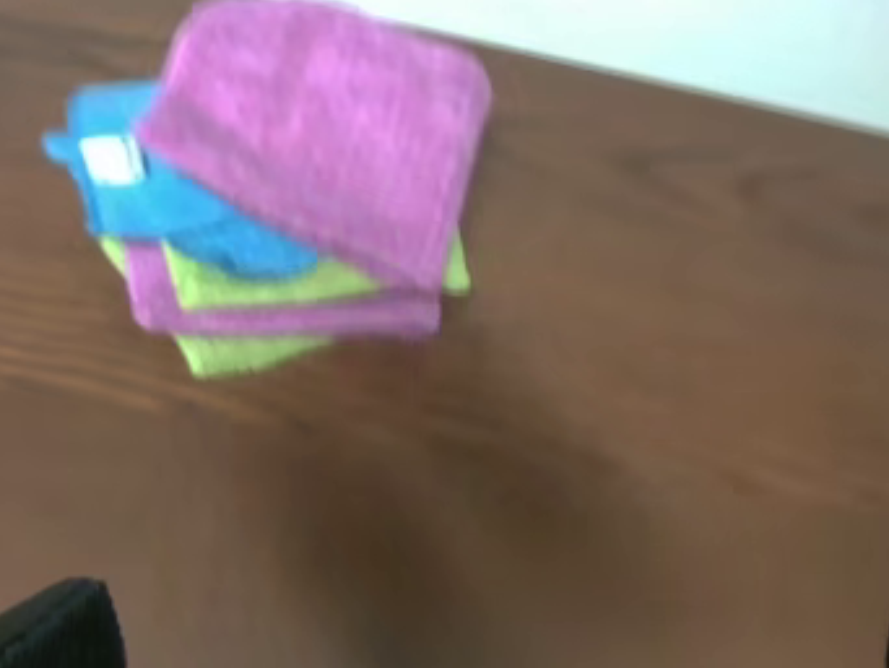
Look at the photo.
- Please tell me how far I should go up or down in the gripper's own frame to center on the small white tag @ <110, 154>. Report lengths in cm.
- 3.9 centimeters down
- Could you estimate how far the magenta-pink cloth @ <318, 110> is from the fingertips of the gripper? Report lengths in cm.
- 35.2 centimeters
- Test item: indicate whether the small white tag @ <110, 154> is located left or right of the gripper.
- Left
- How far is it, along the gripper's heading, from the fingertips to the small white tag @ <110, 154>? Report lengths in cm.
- 33.7 centimeters
